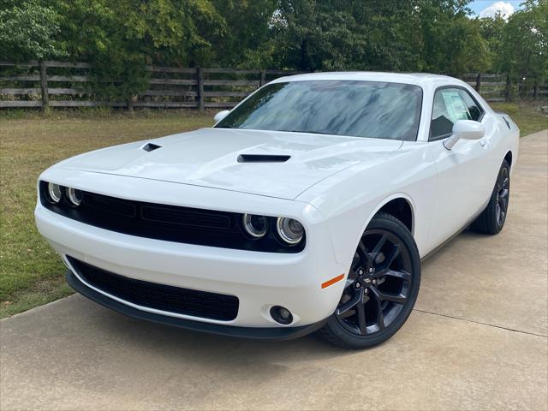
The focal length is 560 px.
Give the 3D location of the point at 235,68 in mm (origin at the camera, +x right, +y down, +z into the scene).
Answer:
(-1470, -5184, 21141)

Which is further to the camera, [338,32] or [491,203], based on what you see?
[338,32]

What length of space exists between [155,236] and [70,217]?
0.63 meters

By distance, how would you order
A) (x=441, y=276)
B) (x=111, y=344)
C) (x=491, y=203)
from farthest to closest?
(x=491, y=203), (x=441, y=276), (x=111, y=344)

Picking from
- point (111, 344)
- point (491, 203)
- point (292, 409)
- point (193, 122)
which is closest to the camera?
point (292, 409)

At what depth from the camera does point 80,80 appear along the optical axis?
16.2m

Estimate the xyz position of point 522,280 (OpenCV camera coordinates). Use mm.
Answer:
(1748, 527, 3939)

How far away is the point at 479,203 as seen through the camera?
14.4 ft

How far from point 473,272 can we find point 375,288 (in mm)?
1523

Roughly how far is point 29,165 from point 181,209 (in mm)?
5836

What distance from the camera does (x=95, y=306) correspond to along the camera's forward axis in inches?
134

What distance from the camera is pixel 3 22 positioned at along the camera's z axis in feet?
46.5

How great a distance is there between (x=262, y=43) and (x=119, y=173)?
1923cm

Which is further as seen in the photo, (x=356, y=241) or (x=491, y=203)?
(x=491, y=203)

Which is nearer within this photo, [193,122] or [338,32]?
[193,122]

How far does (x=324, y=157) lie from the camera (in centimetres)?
290

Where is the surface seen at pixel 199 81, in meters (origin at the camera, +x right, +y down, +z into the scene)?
(-2.54, -4.20, 19.03)

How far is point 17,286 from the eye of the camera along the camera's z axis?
3.65 metres

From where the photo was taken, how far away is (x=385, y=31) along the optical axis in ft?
75.0

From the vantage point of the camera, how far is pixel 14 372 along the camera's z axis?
2676 millimetres

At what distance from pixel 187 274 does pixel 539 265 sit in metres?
3.03

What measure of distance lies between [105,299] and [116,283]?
0.12 meters

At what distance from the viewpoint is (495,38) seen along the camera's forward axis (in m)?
36.5
